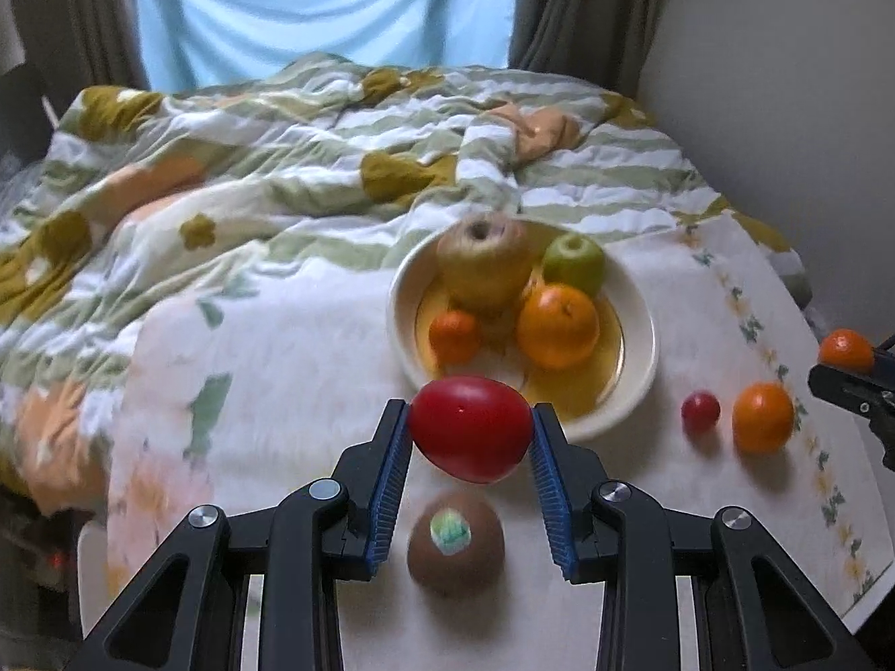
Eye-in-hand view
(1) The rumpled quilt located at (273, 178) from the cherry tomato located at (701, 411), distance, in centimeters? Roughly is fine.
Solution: ~70cm.
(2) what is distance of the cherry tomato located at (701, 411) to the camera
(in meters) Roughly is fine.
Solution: ~0.26m.
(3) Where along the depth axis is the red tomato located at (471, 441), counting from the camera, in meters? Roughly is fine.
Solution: ~0.10m.
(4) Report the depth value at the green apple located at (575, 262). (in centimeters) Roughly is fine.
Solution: ~30cm.
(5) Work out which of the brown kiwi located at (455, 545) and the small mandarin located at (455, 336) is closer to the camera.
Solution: The brown kiwi.
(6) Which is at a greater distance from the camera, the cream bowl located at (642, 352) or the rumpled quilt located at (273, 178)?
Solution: The rumpled quilt.
